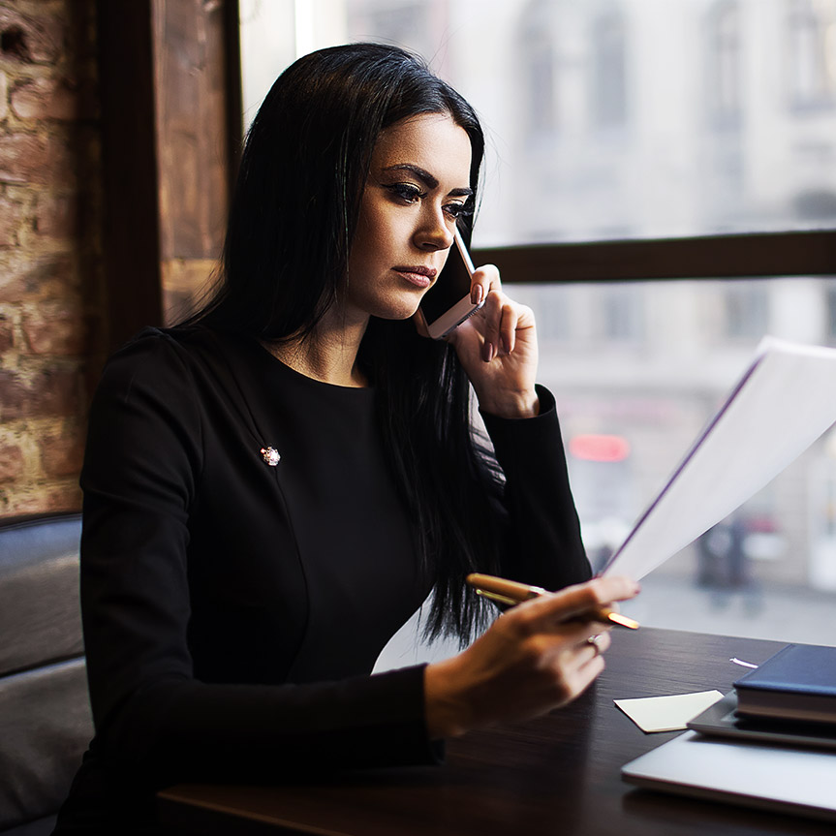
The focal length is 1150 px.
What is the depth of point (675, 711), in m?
1.058
